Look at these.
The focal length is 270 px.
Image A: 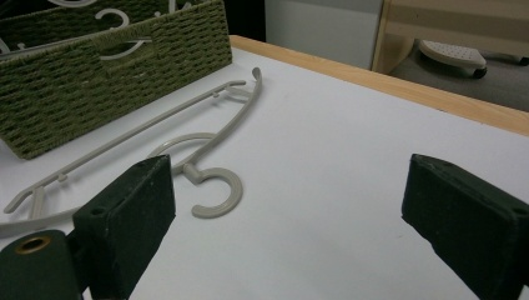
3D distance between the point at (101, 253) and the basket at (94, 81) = 395 mm
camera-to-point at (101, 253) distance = 61 mm
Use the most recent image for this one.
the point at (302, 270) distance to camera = 228 mm
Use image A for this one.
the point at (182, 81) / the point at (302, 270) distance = 378 mm
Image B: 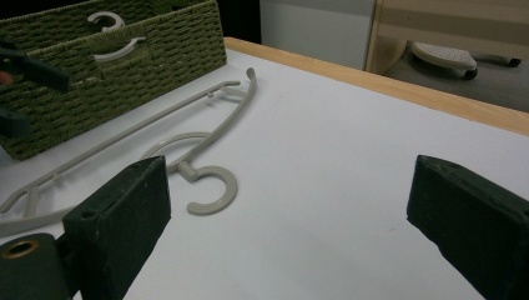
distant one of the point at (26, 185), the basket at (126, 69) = The basket at (126, 69)
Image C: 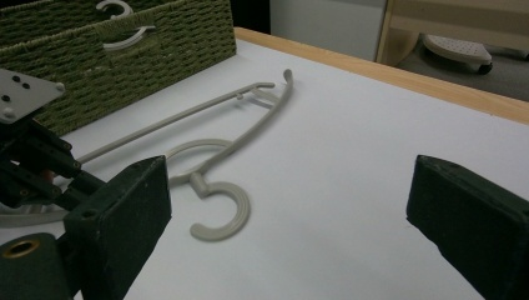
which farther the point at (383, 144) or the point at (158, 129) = The point at (158, 129)
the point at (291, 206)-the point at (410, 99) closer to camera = The point at (291, 206)
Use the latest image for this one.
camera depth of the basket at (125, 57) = 394 mm
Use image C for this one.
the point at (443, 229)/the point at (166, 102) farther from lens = The point at (166, 102)
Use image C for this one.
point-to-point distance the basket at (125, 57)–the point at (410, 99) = 414 mm
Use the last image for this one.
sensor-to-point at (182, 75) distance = 470 mm
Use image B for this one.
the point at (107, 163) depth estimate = 347 mm
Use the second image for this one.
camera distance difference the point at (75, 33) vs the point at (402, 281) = 338 mm
